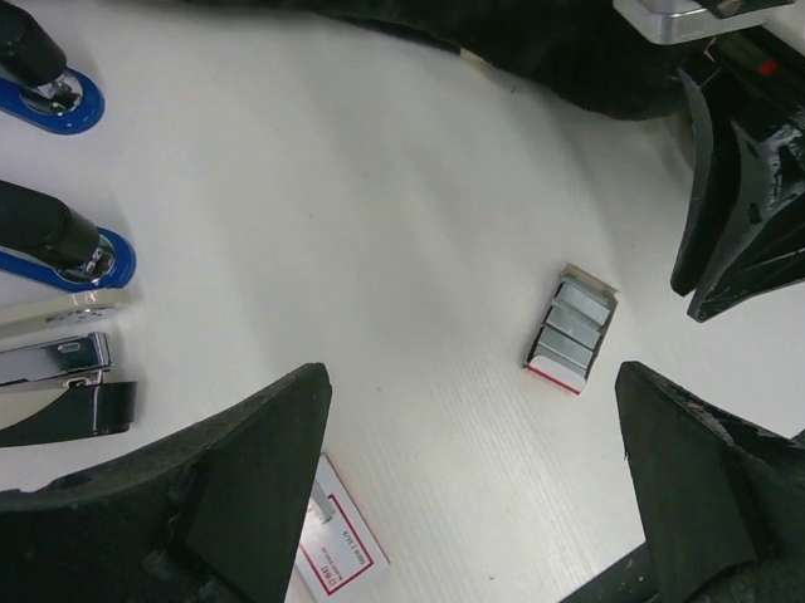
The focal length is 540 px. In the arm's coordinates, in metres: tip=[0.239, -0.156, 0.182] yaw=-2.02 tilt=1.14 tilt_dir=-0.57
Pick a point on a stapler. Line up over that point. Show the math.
Stapler: at (24, 396)
Where the gripper would land: (398, 405)
Error right in the image: about -0.170 m
Error up in the image: about 0.000 m
Image right, in the arm's axes = (cos(yaw), sin(yaw)) = (cos(-2.02), sin(-2.02)) = (-0.434, -0.901)
Image up, in the arm's axes = (-sin(yaw), cos(yaw)) = (0.901, -0.434)
Move = error right * image right + error up * image up = -0.170 * (-0.434, -0.901) + 0.000 * (0.901, -0.434) = (0.074, 0.153) m
New position = tip + move = (0.239, -0.156) + (0.074, 0.153) = (0.313, -0.003) m
Distance to move = sqrt(0.074^2 + 0.153^2) = 0.170 m
Already lined up (within 0.02 m)? 0.170 >= 0.02, so no
